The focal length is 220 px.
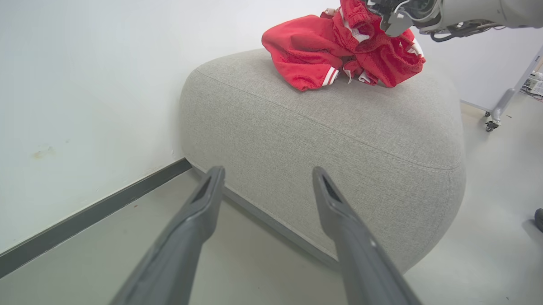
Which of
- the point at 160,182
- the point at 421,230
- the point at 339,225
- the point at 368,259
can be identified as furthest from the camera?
the point at 160,182

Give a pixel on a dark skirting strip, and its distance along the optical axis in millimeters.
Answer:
[89, 219], 477 millimeters

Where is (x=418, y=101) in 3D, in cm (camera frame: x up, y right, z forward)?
(9.2, 26.7, 40.7)

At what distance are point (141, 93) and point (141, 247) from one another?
1.107 feet

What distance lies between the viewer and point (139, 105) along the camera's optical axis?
474mm

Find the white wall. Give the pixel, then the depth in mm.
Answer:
(66, 83), 353 mm

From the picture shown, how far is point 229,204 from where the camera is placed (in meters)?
0.60

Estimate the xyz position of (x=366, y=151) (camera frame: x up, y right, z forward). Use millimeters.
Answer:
(1, 136, 320)

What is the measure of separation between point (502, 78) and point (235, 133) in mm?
1712

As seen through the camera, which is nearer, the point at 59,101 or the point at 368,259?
the point at 368,259

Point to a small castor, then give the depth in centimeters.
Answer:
[490,125], 128.6 centimeters

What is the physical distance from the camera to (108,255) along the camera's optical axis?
0.44m

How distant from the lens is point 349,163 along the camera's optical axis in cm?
32.6

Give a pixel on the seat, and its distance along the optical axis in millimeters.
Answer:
[337,143], 333 millimeters

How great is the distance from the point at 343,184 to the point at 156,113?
44.4 cm

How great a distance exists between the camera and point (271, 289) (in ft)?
1.44

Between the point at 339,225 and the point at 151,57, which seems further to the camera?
the point at 151,57

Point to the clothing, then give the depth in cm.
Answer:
(319,56), 39.0 cm

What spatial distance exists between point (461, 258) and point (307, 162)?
1.832 feet

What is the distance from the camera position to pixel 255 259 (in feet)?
1.60

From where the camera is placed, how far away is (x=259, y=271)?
465 millimetres

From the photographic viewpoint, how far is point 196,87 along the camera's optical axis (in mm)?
449
